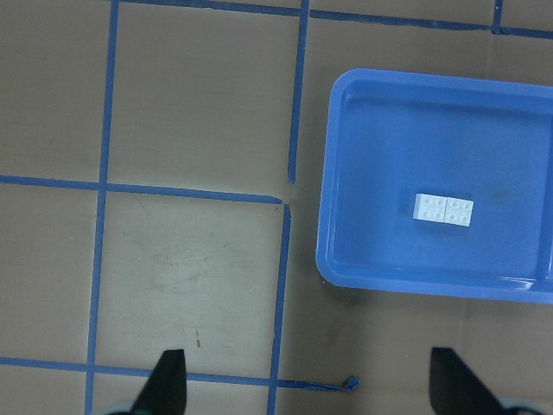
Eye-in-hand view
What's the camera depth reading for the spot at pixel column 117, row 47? About 51.5 cm
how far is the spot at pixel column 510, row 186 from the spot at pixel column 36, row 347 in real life About 65.9 cm
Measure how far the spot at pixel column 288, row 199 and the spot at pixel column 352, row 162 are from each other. About 9.6 cm
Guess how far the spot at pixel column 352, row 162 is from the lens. About 51.7 cm
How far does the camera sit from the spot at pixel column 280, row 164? About 52.0 cm
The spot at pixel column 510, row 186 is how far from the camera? About 51.9 cm
